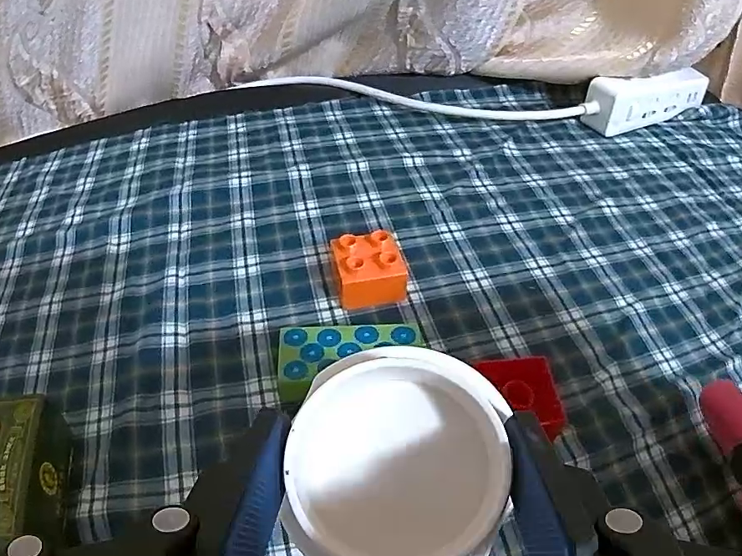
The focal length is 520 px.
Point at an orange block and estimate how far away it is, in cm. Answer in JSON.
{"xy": [367, 265], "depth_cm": 24.1}
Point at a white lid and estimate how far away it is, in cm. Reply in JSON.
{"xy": [399, 468], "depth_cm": 10.9}
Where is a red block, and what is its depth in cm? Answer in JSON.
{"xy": [525, 381], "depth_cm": 19.6}
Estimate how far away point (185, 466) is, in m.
0.182
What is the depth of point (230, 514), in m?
0.077
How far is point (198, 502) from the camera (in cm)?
8.0
